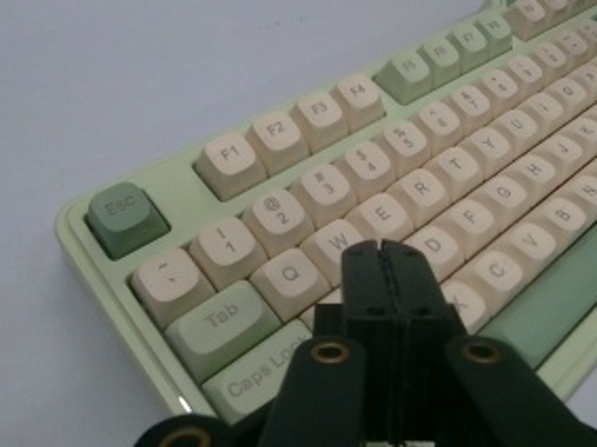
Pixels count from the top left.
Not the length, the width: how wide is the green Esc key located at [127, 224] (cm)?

About 1.9 cm

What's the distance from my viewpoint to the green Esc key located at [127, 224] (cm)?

About 13.2 cm

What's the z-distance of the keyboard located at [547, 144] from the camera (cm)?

About 17.9 cm

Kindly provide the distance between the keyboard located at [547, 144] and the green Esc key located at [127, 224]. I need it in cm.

About 15.5 cm

